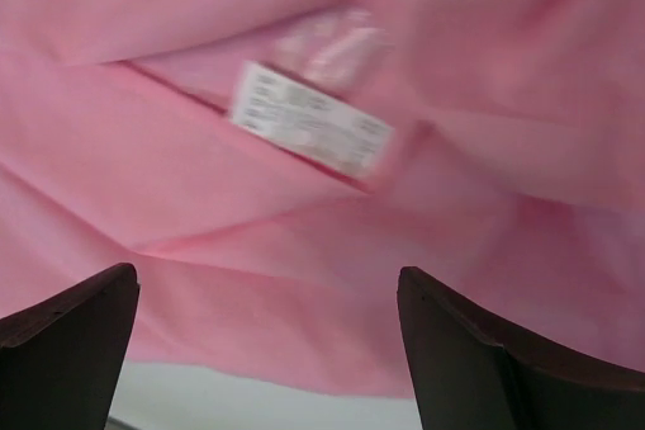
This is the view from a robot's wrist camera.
Along the line the hand is pointing, how far ahead of the fingertips does the label at (312,121) lie (mm)? Answer: Roughly 96 mm.
Identify whether the label at (312,121) is left or right of the gripper in the image. Answer: Right.
